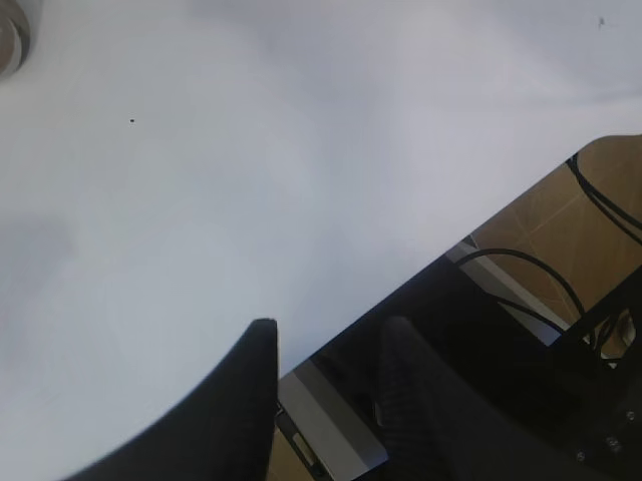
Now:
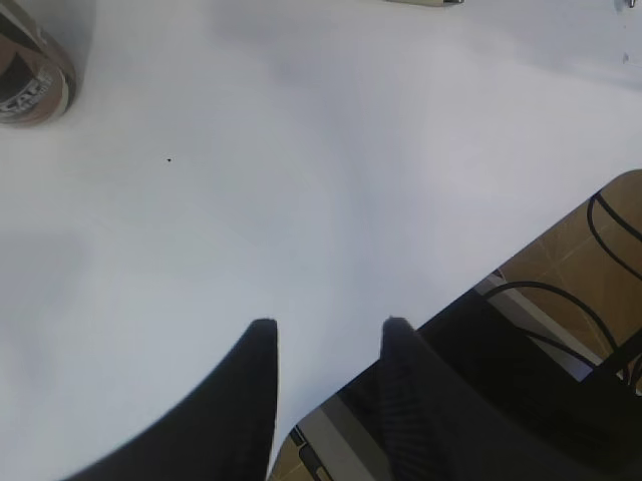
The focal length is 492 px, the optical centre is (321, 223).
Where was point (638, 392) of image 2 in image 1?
[603, 355]
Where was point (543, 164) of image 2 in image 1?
[517, 130]
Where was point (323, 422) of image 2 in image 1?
[296, 386]
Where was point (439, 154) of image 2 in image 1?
[414, 119]
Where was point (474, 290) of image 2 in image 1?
[447, 256]
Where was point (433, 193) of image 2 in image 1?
[407, 159]
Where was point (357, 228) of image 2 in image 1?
[330, 195]
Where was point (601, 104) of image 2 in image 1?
[577, 69]
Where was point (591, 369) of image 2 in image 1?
[559, 334]
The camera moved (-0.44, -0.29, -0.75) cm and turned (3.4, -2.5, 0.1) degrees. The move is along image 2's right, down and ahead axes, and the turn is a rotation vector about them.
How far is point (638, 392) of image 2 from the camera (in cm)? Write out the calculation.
In image 1: (603, 355)
Lens distortion: small
Without the rotation = (603, 355) rotated by (-3.4, 2.5, -0.1) degrees = (638, 390)
Disparity in y = 390 - 392 = -2 px, too small to triangulate
Estimated depth ~ 50.5 cm
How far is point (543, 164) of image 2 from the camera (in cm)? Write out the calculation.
In image 1: (517, 130)
Lens distortion: small
Without the rotation = (517, 130) rotated by (-3.4, 2.5, -0.1) degrees = (540, 158)
Disparity in y = 158 - 164 = -6 px, too small to triangulate
Estimated depth ~ 37.1 cm
